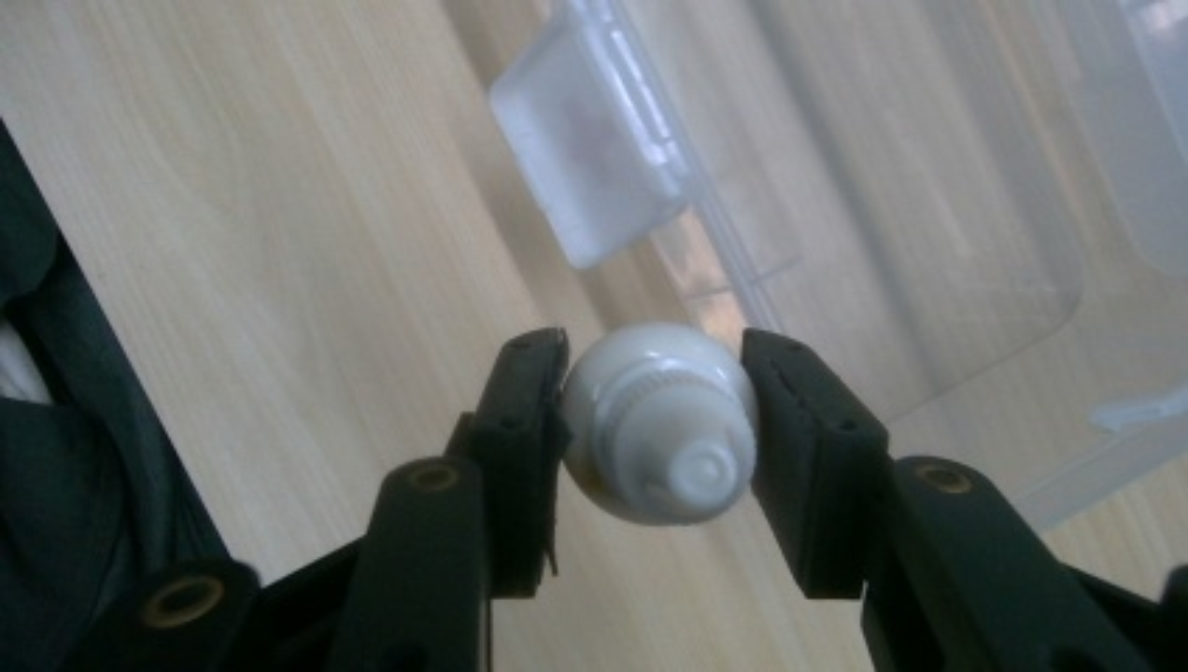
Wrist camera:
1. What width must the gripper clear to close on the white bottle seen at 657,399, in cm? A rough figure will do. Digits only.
3
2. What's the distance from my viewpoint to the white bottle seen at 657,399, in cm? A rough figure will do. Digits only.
8
